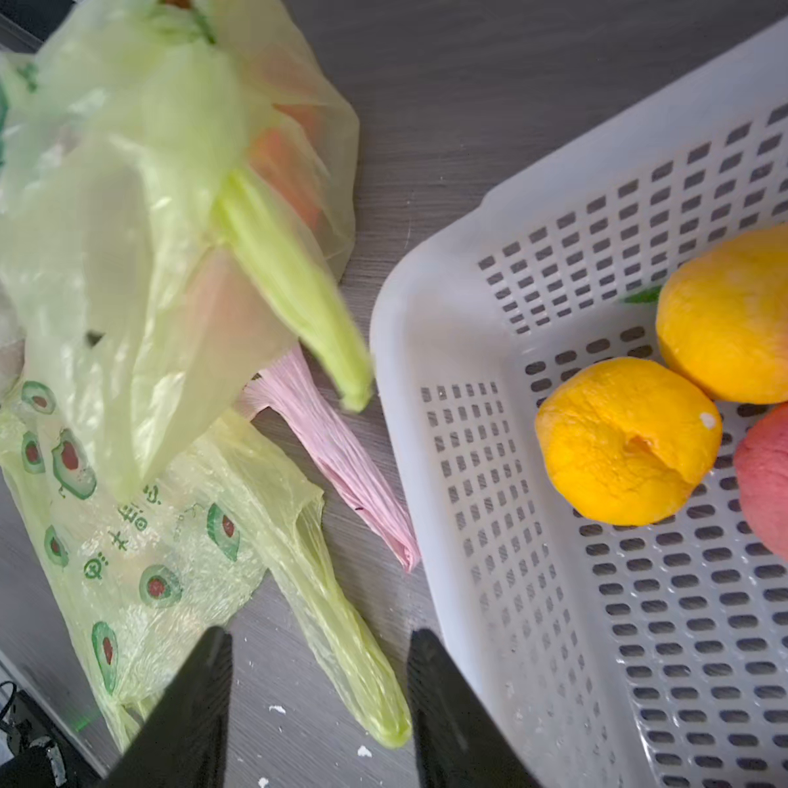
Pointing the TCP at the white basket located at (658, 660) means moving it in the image down.
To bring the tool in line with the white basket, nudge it right.
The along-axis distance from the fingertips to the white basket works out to eight centimetres.
